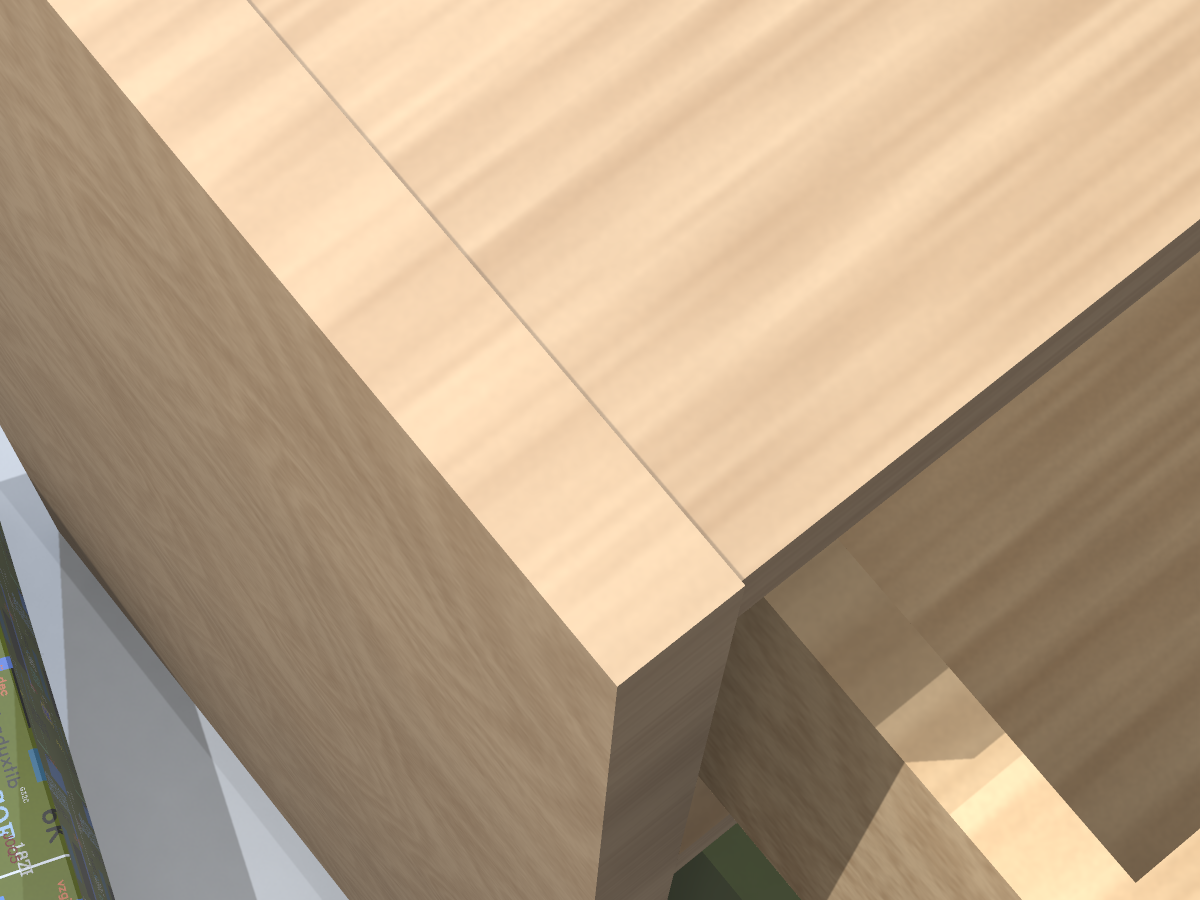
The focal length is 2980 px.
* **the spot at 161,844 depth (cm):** 67.3
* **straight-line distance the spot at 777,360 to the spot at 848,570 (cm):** 3.4
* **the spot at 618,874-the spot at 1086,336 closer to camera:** spot at 1086,336
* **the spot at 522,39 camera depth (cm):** 22.5
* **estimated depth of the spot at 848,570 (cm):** 24.6
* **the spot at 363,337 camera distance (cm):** 21.7
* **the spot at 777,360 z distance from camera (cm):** 21.8
